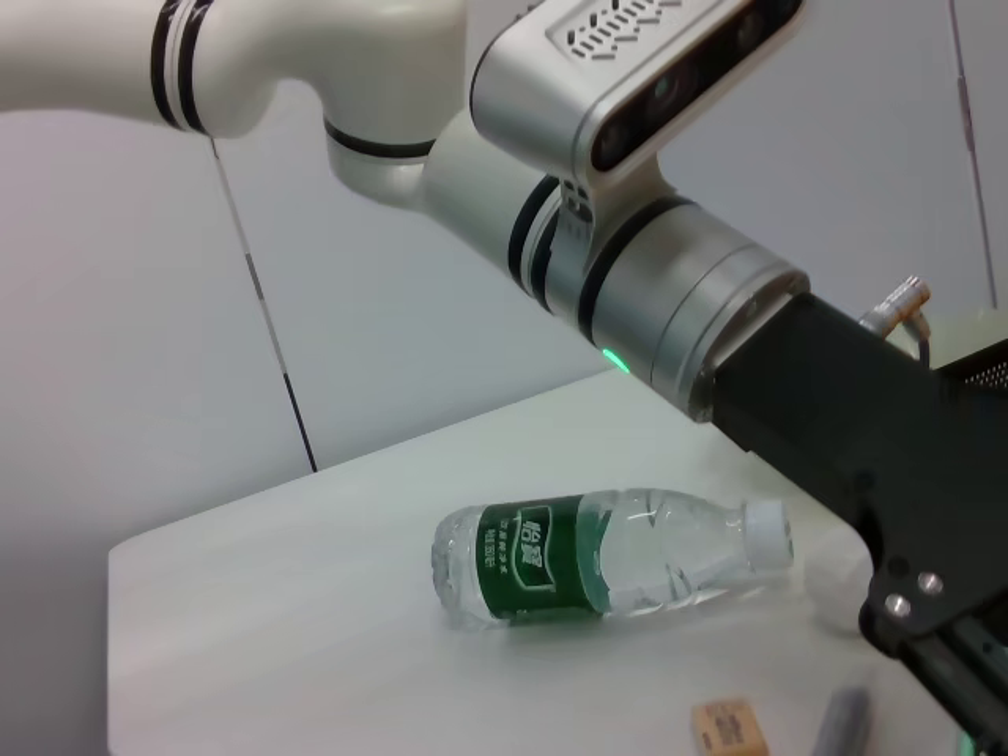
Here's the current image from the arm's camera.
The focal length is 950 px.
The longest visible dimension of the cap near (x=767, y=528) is 3.1 centimetres.
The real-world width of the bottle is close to 5.9 centimetres.
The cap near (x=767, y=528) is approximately 2.1 centimetres in width.
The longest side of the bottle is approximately 17.7 centimetres.
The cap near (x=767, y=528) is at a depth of 44.1 centimetres.
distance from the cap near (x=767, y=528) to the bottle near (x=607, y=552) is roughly 7.5 centimetres
